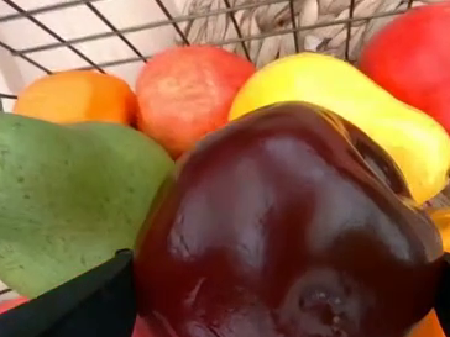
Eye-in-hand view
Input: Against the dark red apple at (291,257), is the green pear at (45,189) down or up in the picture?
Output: Up.
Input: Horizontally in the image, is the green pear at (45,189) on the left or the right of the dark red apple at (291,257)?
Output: Left.
